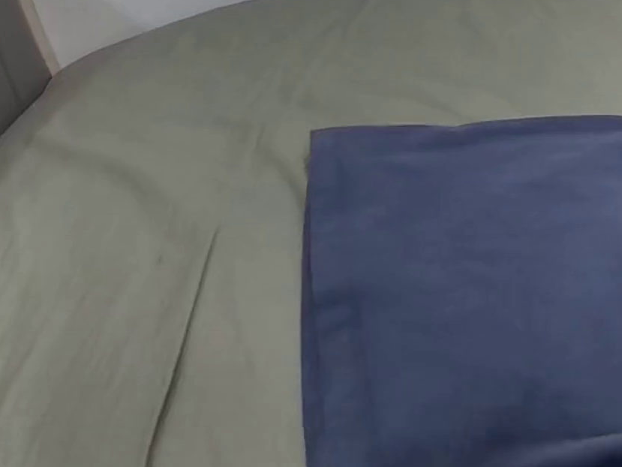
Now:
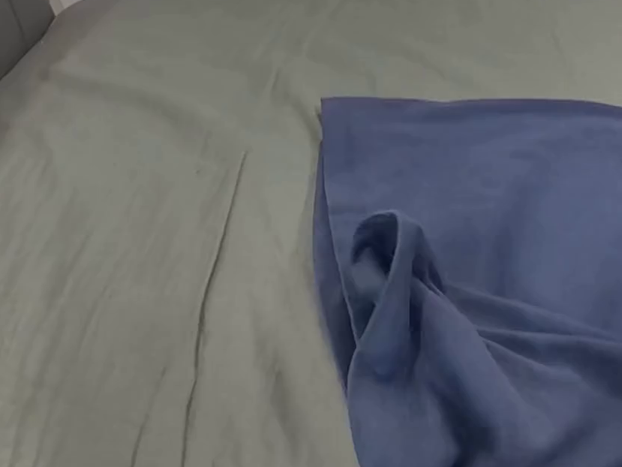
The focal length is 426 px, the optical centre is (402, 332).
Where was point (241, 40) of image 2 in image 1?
[226, 92]
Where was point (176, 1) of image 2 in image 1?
[164, 58]
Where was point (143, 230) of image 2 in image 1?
[95, 331]
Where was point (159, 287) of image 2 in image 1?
[108, 411]
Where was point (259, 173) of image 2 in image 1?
[233, 254]
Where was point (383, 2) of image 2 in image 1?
[383, 41]
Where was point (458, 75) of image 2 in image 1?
[476, 114]
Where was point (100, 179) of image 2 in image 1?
[59, 263]
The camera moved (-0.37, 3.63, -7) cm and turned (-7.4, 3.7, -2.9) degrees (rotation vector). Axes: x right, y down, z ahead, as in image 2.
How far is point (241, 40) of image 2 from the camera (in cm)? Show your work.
In image 1: (226, 92)
Lens distortion: too large to triangulate
Estimated depth ~ 37.6 cm
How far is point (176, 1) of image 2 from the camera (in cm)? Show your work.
In image 1: (164, 58)
Lens distortion: too large to triangulate
Estimated depth ~ 46.2 cm
